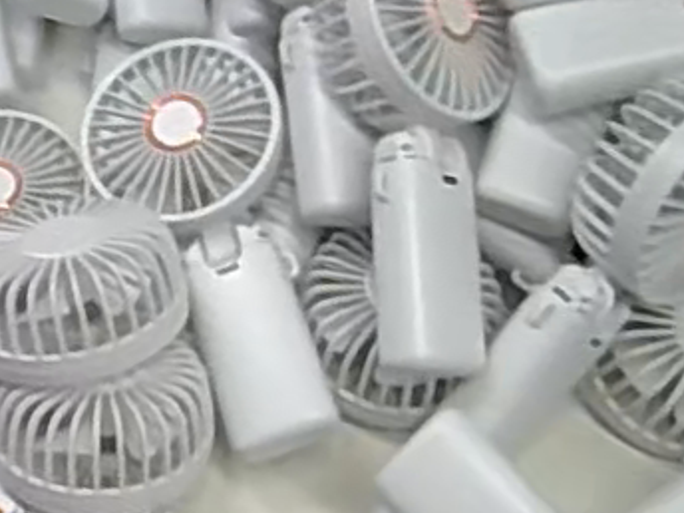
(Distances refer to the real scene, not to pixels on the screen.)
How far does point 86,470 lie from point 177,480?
36mm

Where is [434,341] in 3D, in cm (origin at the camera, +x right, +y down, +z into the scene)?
(3.4, 3.1, 46.4)

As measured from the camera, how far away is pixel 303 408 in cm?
48.1

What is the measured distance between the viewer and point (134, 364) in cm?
46.5

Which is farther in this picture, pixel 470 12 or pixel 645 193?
pixel 470 12

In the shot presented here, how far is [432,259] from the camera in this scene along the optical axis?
47.3 cm

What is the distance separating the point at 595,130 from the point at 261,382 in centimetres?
16.8

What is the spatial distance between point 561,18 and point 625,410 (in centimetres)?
16.0

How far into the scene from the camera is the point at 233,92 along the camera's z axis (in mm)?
553

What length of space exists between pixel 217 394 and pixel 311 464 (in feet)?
0.192

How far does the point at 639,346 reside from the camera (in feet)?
1.680

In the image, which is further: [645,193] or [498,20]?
[498,20]

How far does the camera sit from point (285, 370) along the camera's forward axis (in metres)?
0.486

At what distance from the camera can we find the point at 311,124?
0.508 m

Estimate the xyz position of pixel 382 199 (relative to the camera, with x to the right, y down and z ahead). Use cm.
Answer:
(1.5, -2.2, 47.4)

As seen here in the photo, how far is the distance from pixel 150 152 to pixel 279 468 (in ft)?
0.475

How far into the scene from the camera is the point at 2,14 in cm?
58.4

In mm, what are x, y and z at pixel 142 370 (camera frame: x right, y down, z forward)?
(-78, 44, 475)

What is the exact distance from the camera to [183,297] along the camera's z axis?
1.565 feet

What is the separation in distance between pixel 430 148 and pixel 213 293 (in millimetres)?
106
